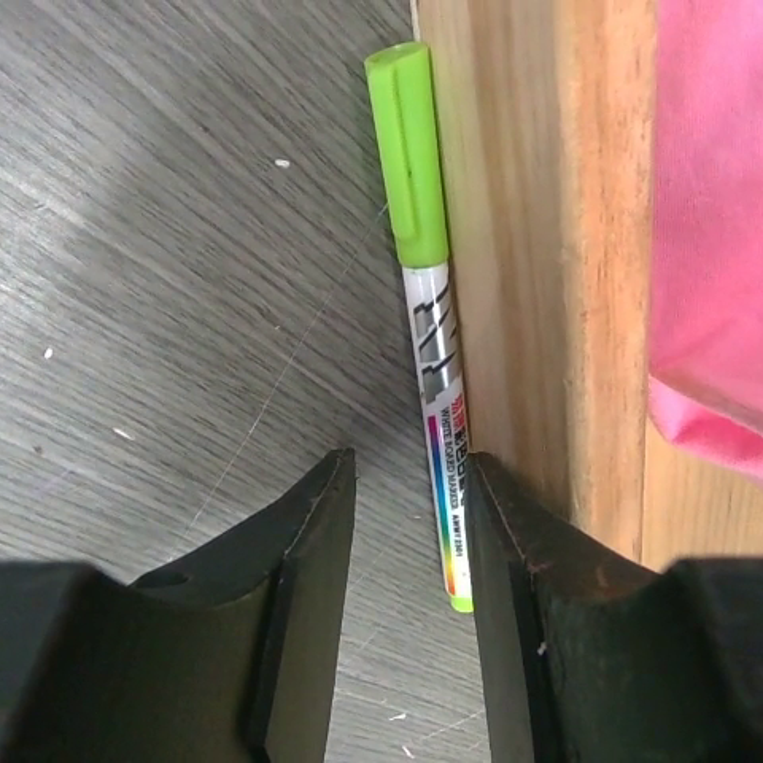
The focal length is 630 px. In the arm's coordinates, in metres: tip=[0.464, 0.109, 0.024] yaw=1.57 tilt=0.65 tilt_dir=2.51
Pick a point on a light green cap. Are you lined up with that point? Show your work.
Light green cap: pixel (399, 78)
Where the gripper would land if it went straight down: (395, 449)
Offset right in the image ≈ -0.004 m
Offset up in the image ≈ 0.082 m
Image right, in the arm's axes = (cos(yaw), sin(yaw)) = (cos(1.57), sin(1.57)) = (0.001, 1.000)
Image up, in the arm's axes = (-sin(yaw), cos(yaw)) = (-1.000, 0.001)
Move = offset right * image right + offset up * image up = -0.004 * (0.001, 1.000) + 0.082 * (-1.000, 0.001) = (-0.082, -0.004) m
Target = tip + move = (0.464, 0.109) + (-0.082, -0.004) = (0.382, 0.105) m
Length of the move = sqrt((-0.082)^2 + (-0.004)^2) = 0.082 m
Lined up (within 0.02 m)? 0.082 >= 0.02, so no
